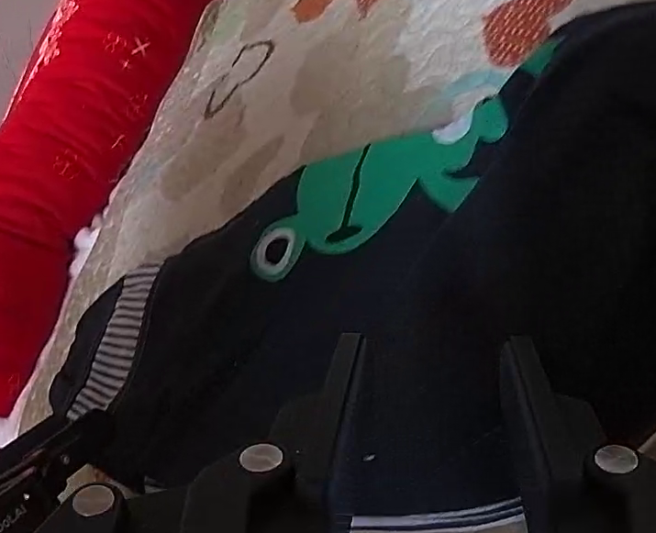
Input: Measured from the camera, is the spot at (361,178) farther than the spot at (638,439)? Write 1 for yes and 0 for no.
Output: 1
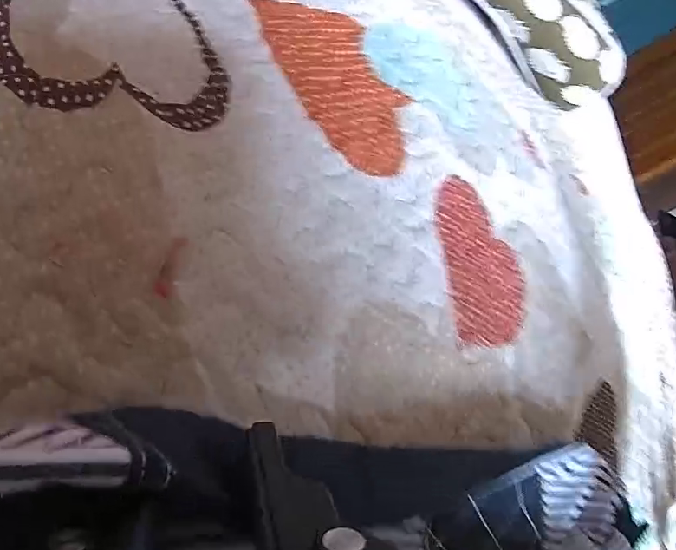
Input: Measured from the camera, is the spot at (288,429) farther than the spot at (87,398)? Write 1 for yes and 0 for no.
Output: 1
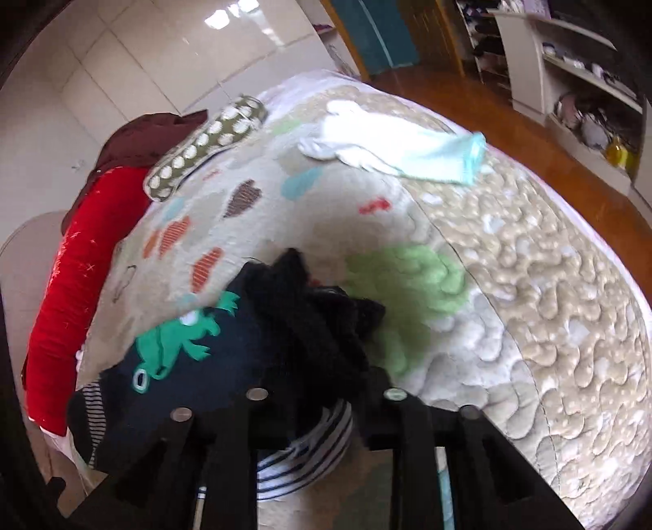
Input: Measured from the camera, is the spot at (354,190) farther than the spot at (308,113)? Write 1 for yes and 0 for no.
Output: 0
